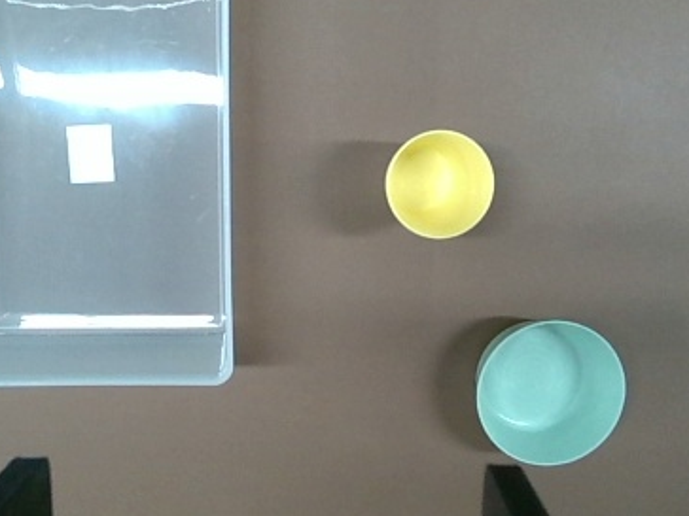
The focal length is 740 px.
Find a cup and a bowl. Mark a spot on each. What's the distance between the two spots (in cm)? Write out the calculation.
Cup: pixel (440, 184), depth ~ 59.5 cm
Bowl: pixel (553, 390), depth ~ 62.0 cm
Gap in the image plane ~ 20.0 cm
Depth gap = 62.0 - 59.5 = 2.5 cm
Straight-line distance = sqrt(gap in the image plane**2 + depth gap**2) = sqrt(20.0**2 + 2.5**2) = 20.2 cm
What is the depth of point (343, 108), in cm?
58.9
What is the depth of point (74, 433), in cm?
61.2
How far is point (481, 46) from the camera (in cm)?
58.6
